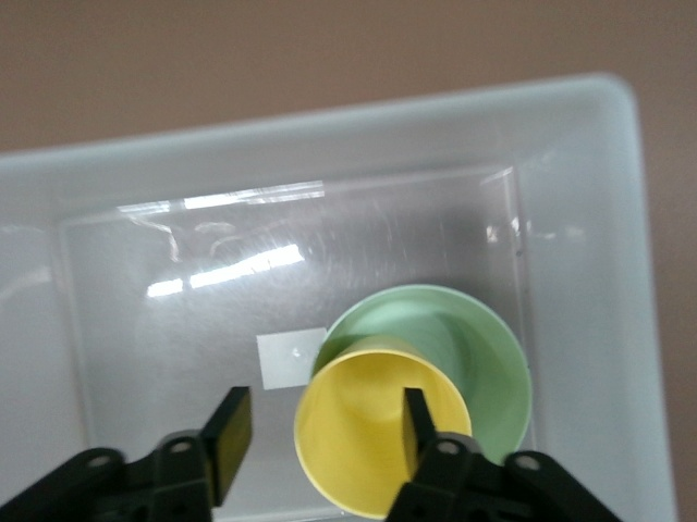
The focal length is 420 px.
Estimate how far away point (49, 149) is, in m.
0.271
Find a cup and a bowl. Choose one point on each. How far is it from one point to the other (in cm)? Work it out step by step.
Cup: at (365, 446), depth ~ 23.3 cm
Bowl: at (485, 353), depth ~ 25.1 cm
Offset across the image ~ 8.6 cm
Depth offset = 25.1 - 23.3 = 1.8 cm
Straight-line distance = sqrt(offset across the image**2 + depth offset**2) = sqrt(8.6**2 + 1.8**2) = 8.8 cm
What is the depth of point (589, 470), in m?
0.225
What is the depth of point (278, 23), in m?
0.266
